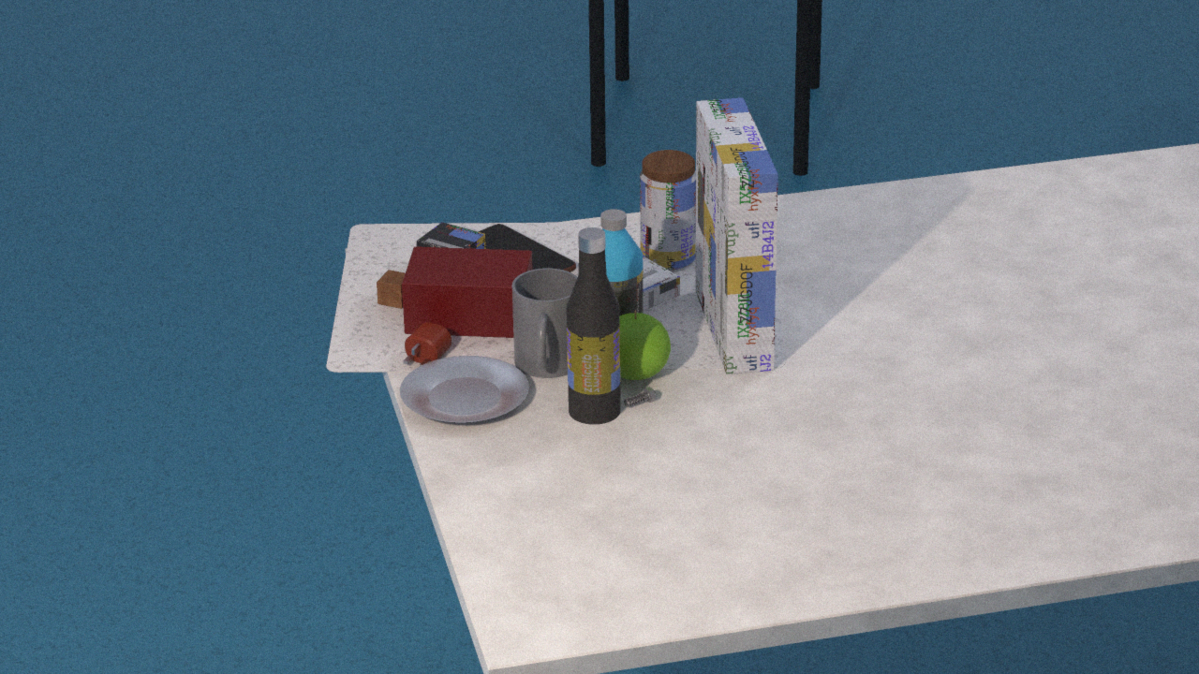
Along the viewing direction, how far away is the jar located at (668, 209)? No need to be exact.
Around 346 cm

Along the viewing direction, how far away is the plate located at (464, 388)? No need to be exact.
Around 326 cm

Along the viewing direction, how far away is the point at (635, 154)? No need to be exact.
Around 531 cm

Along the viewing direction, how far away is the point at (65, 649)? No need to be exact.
Around 398 cm

